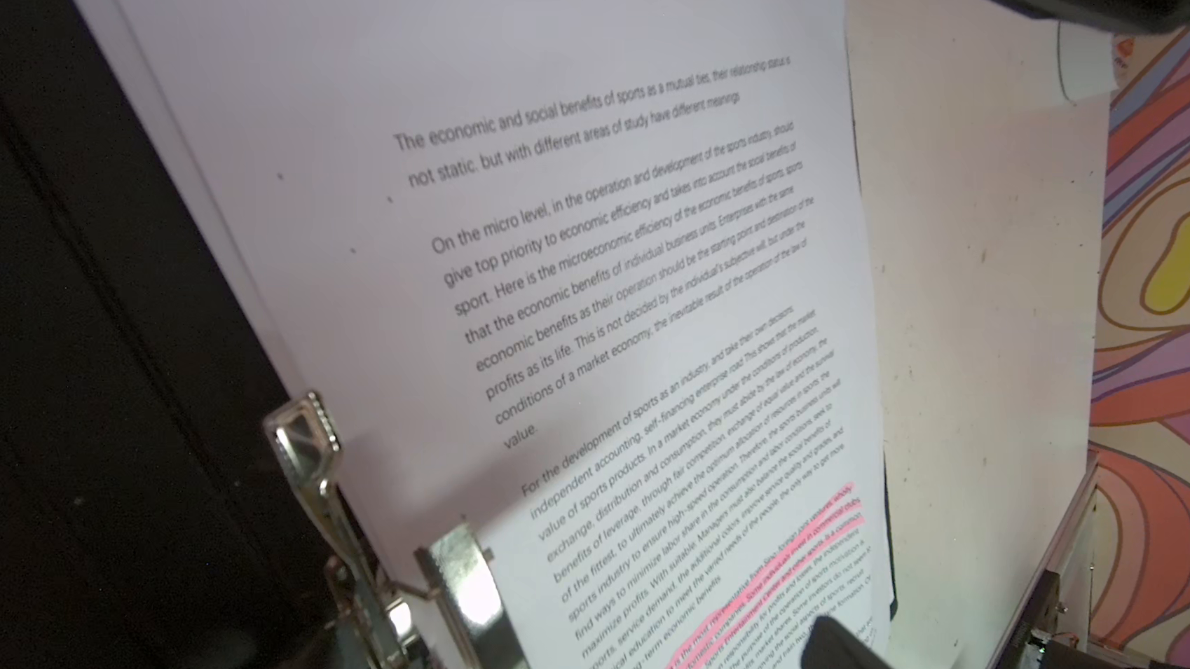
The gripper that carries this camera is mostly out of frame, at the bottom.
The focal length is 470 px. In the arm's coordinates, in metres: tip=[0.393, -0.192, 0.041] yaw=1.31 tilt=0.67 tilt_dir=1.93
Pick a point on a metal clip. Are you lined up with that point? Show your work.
Metal clip: pixel (490, 648)
Going straight down, the gripper lands at: (492, 590)
Gap right in the picture ≈ -0.014 m
Gap up in the picture ≈ 0.005 m (as if seen from straight overhead; perspective puts the point's pixel below the landing spot)
Picture right, in the arm's axes = (cos(yaw), sin(yaw)) = (cos(1.31), sin(1.31)) = (0.258, 0.966)
Picture up, in the arm's axes = (-sin(yaw), cos(yaw)) = (-0.966, 0.258)
Move = gap right × picture right + gap up × picture up = -0.014 × (0.258, 0.966) + 0.005 × (-0.966, 0.258) = (-0.008, -0.012) m
New position = tip + move = (0.393, -0.192) + (-0.008, -0.012) = (0.385, -0.204) m
Length of the move = √((-0.008)² + (-0.012)²) = 0.014 m
Lined up (within 0.02 m)? 0.014 < 0.02, so yes
